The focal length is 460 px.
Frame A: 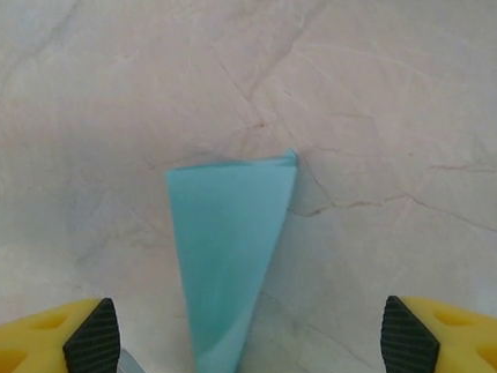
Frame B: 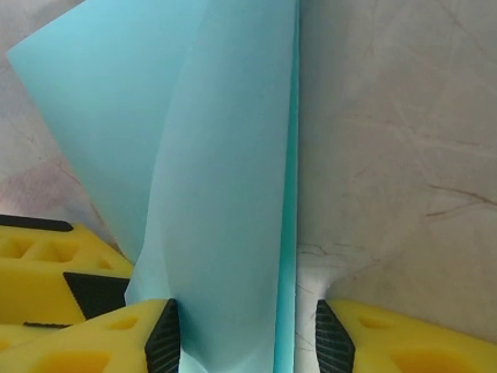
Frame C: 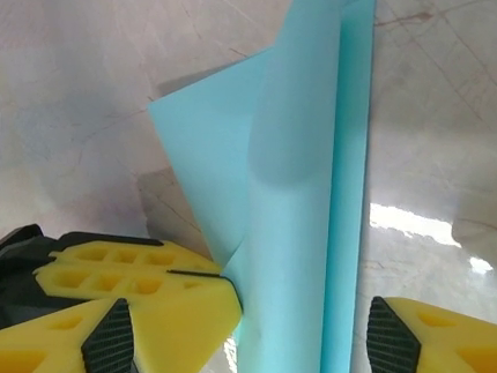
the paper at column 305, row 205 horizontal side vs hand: Right.
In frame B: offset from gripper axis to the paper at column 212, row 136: 0.7 cm to the left, 3.8 cm up.
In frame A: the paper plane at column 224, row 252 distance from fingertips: 16.1 cm.
